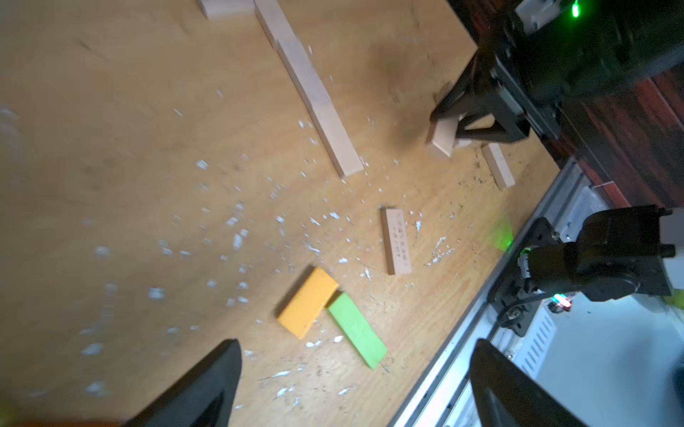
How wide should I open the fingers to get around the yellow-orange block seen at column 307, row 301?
approx. 3.1 cm
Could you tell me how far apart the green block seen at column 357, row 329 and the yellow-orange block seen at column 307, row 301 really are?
approx. 6.0 cm
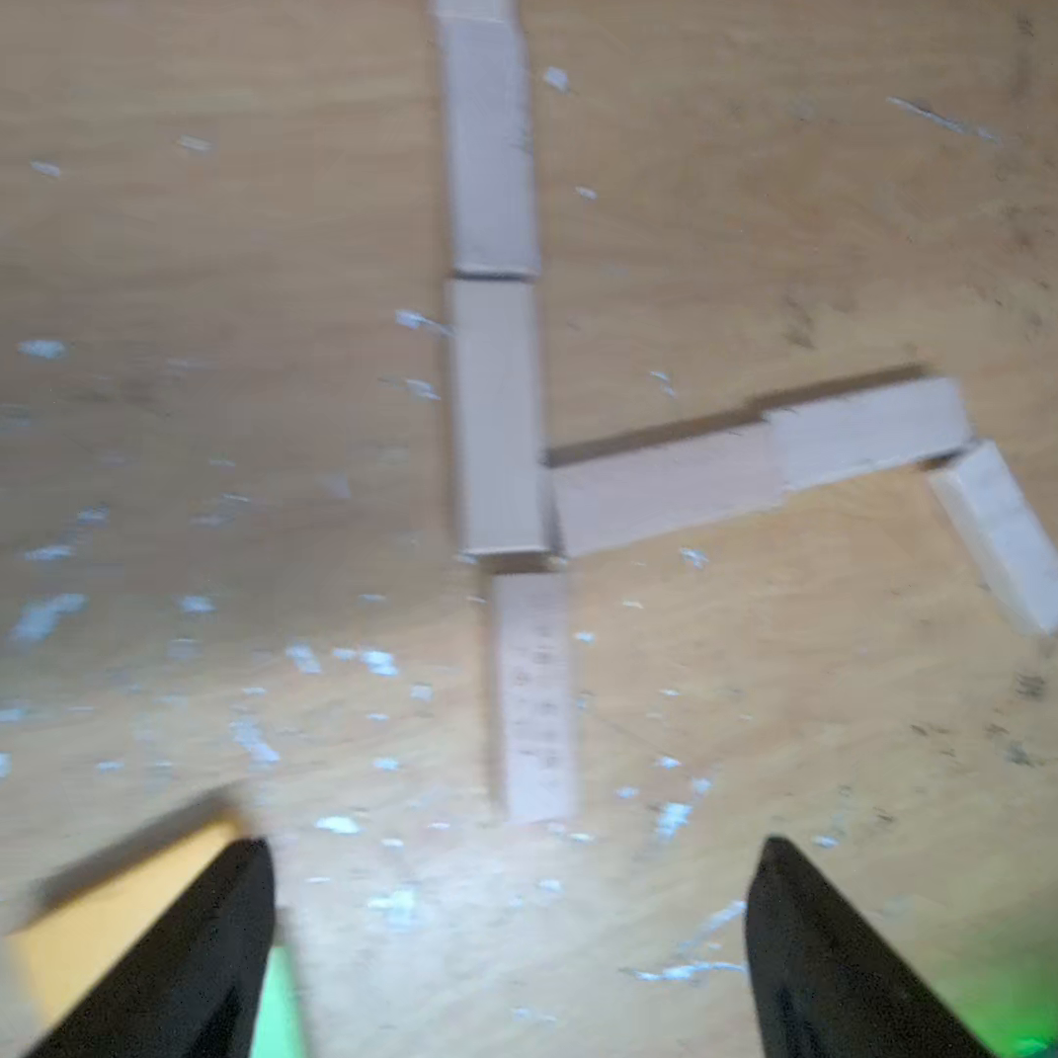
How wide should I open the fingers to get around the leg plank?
approx. 2.7 cm
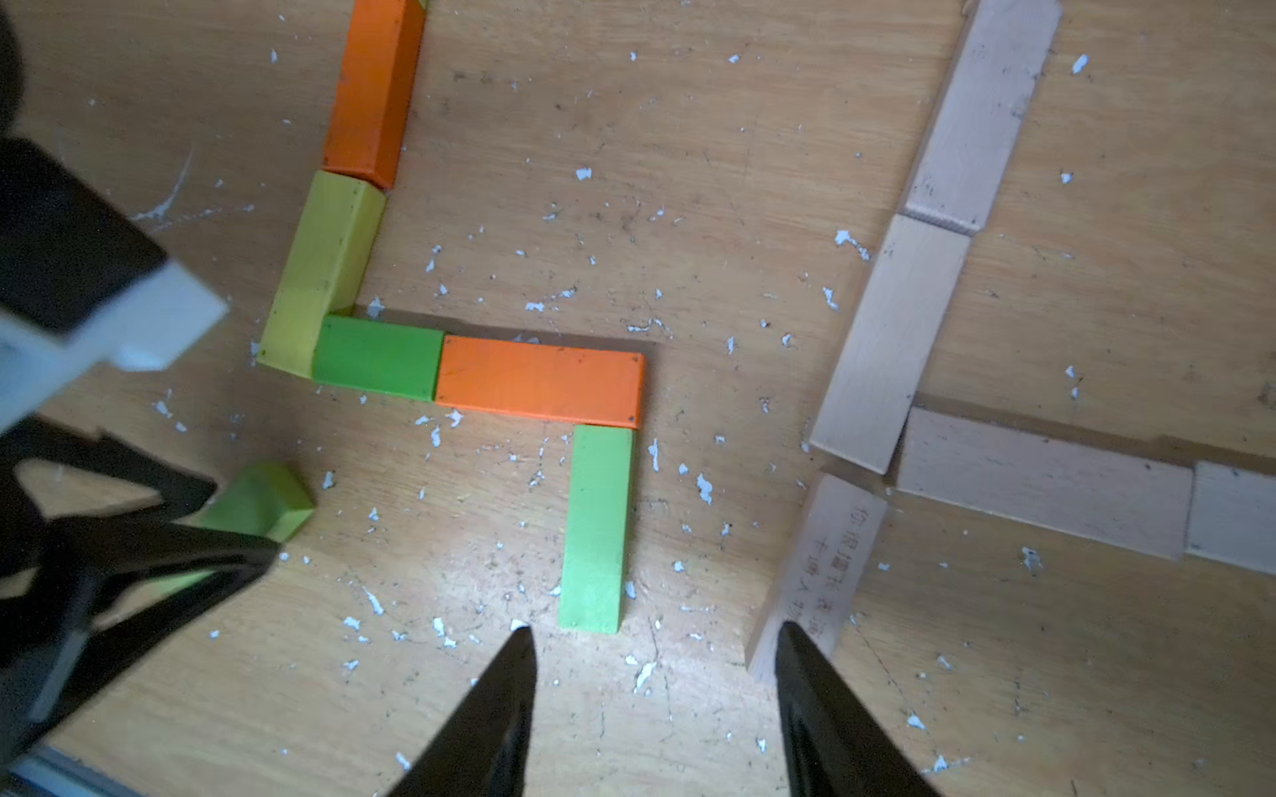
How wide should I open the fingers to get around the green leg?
approx. 2.5 cm
